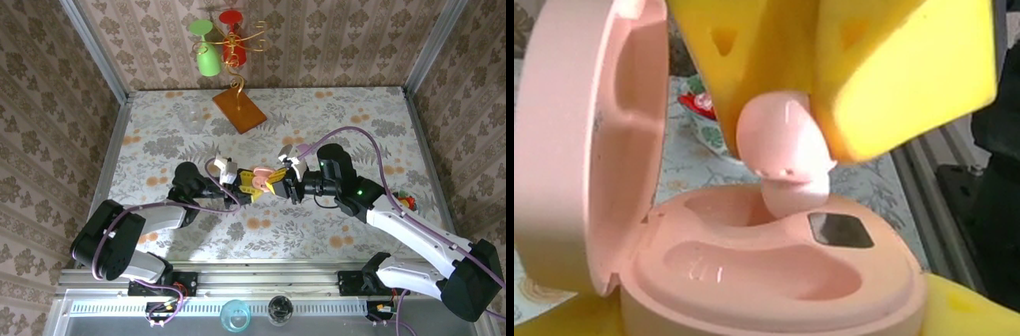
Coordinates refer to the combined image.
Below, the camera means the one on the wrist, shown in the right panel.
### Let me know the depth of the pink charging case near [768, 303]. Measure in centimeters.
roughly 6.4 cm

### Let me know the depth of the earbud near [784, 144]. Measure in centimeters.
roughly 8.9 cm

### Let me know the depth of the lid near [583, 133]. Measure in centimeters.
roughly 5.8 cm

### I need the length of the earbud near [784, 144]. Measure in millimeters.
roughly 20 mm

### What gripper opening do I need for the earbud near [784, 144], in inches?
roughly 0.5 in

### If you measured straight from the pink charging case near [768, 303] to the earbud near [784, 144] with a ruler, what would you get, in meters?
roughly 0.030 m

